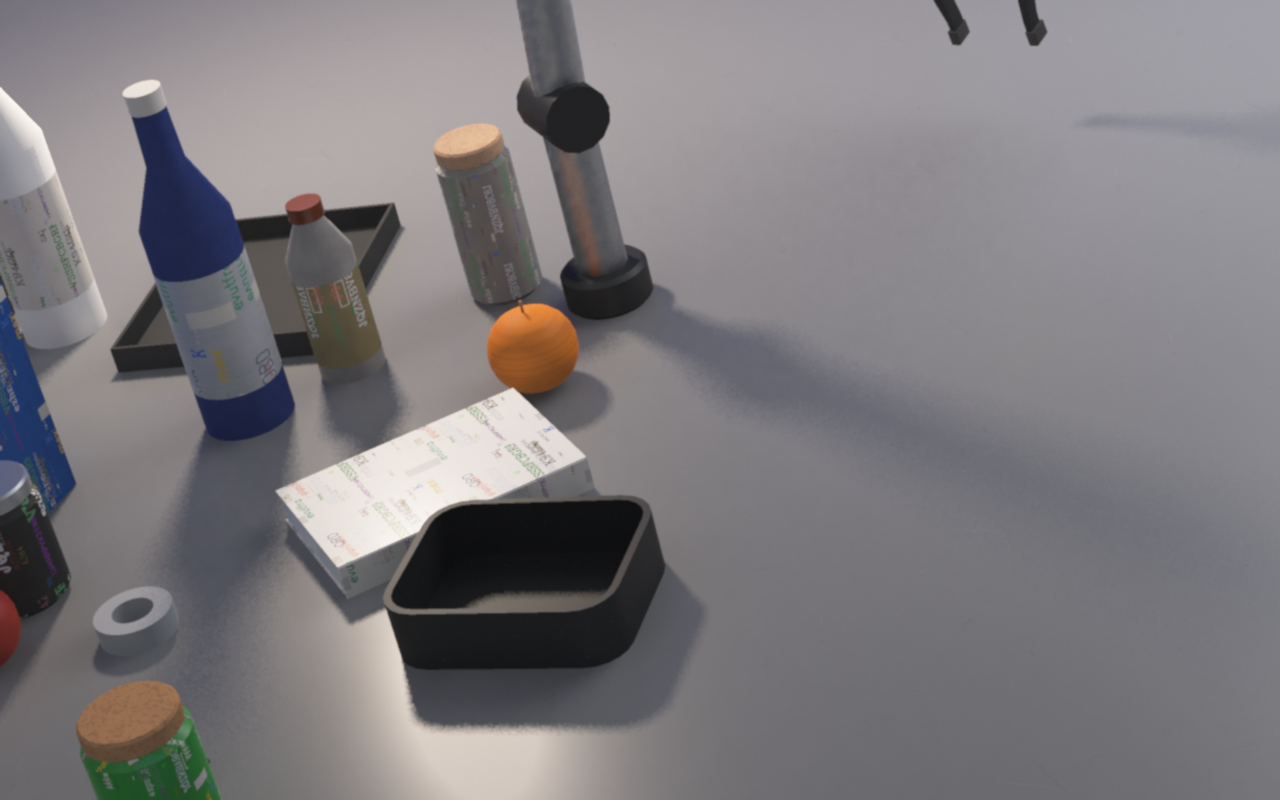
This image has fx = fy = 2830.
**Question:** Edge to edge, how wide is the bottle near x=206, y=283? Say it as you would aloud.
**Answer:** seven centimetres

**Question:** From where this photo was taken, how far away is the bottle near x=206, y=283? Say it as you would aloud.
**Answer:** two hundred twenty-three centimetres

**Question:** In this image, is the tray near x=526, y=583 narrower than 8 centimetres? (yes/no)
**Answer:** no

